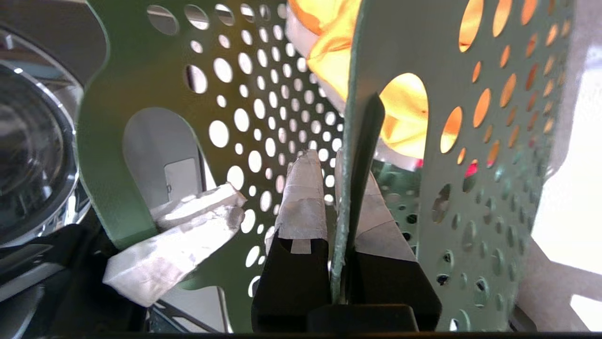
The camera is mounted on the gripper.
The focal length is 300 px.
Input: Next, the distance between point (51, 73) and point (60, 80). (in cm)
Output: 2.0 cm or so.
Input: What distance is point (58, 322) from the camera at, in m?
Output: I'd say 0.134 m.
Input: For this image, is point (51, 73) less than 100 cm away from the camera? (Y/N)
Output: Y
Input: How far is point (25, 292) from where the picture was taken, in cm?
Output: Point (25, 292) sits about 13.9 cm away.
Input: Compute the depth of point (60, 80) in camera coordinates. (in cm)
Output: About 69.9 cm.
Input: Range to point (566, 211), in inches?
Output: Roughly 19.7 in from the viewpoint.
